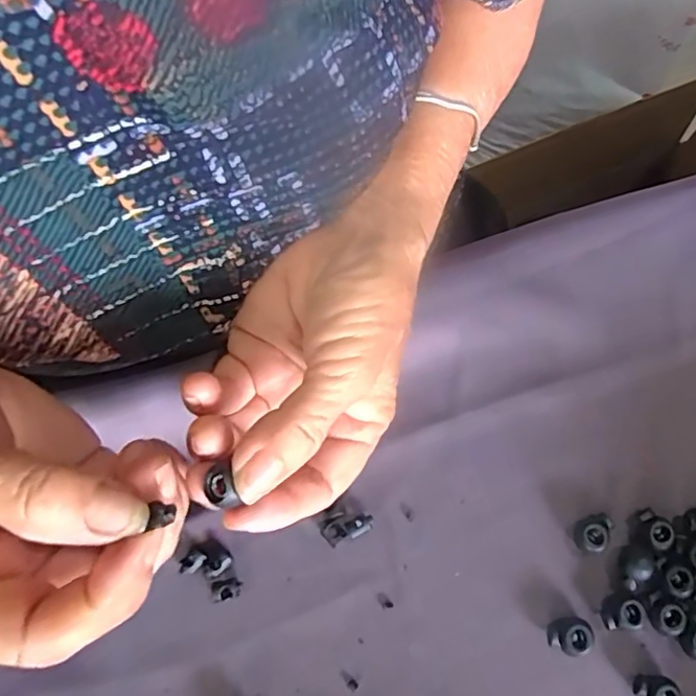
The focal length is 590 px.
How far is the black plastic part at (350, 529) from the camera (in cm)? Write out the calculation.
Edge pixels: (322, 536), (372, 516)
Real span ≈ 2.5 cm
Apparent span = √((372 − 322)² + (536 − 516)²) = 54 px
Distance = focal length × real span ÷ apparent span = 590 × 2.5 ÷ 54 = 27.3 cm
